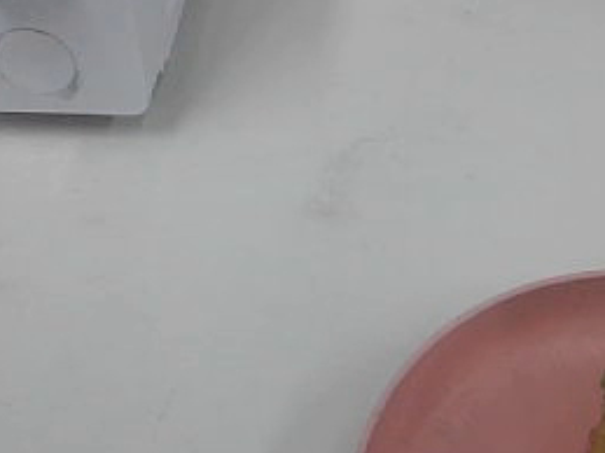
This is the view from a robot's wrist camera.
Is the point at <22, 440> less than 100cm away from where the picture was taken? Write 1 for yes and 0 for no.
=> 1
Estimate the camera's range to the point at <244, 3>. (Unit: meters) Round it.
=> 0.62m
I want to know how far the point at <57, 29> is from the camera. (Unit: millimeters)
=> 500mm
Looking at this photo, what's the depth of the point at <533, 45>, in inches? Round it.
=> 23in
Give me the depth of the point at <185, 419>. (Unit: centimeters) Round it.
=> 43cm
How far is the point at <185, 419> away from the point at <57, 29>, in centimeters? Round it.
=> 18cm
